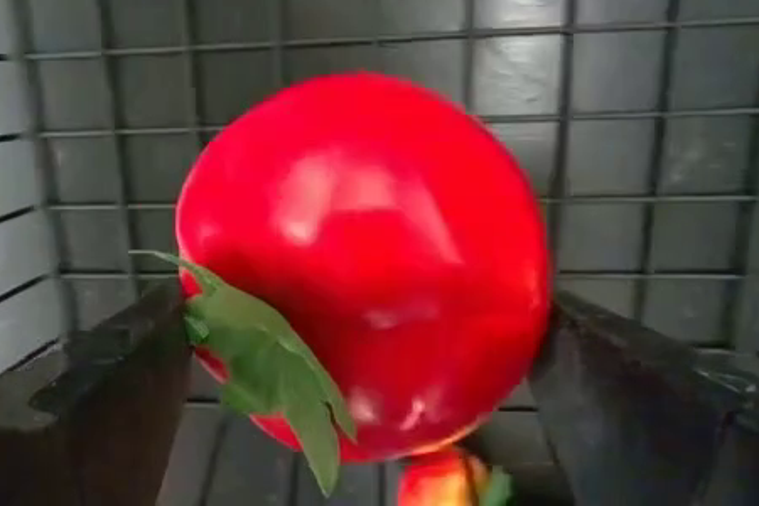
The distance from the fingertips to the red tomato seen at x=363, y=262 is 3.5 cm.
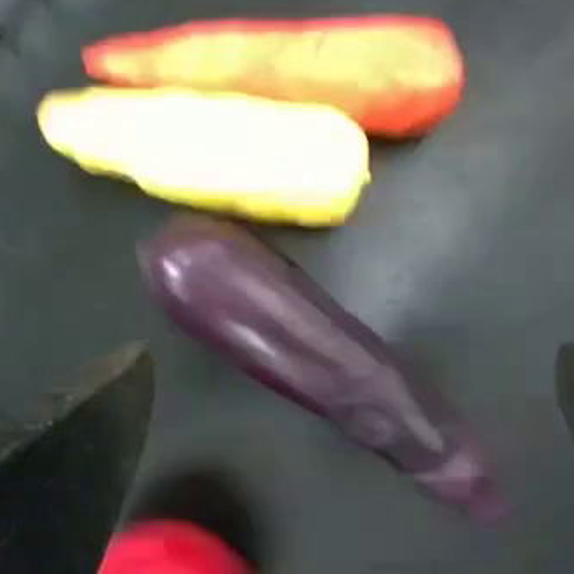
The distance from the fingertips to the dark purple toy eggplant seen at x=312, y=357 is 7.3 cm.
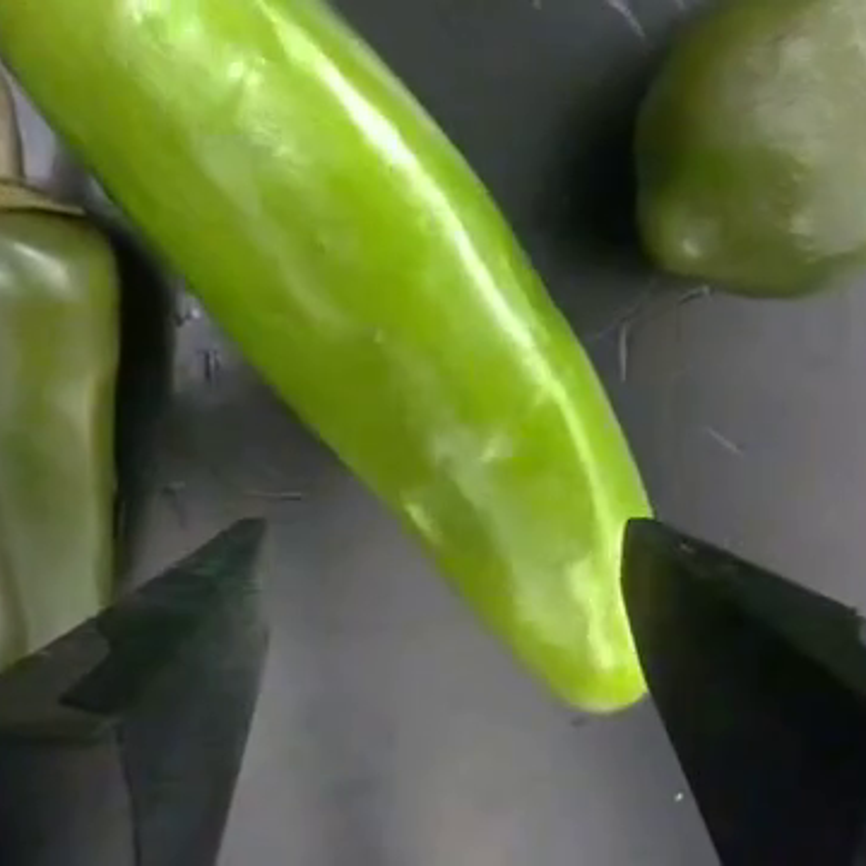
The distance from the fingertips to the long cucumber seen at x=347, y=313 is 4.1 cm.
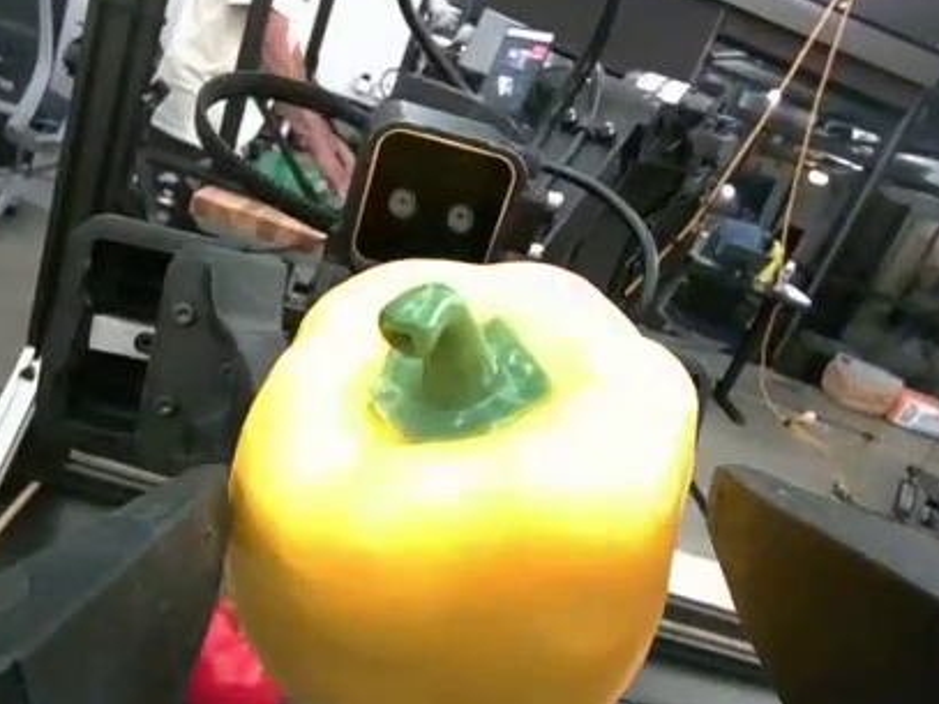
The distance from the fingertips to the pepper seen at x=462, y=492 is 1.3 cm.
